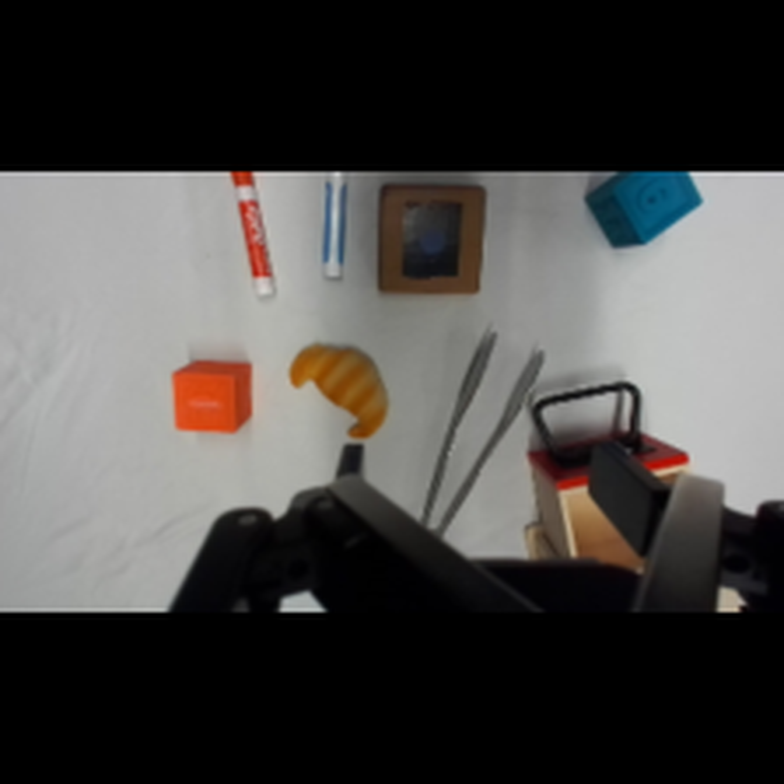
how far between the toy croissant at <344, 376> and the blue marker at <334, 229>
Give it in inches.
Around 5.3 inches.
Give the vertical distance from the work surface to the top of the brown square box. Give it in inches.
Its top is 1.5 inches up.
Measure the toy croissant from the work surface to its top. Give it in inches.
I'd say 0.9 inches.
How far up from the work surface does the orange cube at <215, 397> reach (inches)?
It stands 2.0 inches high.
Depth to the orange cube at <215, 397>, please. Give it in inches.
That's 15.3 inches.
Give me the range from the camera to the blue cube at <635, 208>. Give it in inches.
Its depth is about 13.8 inches.
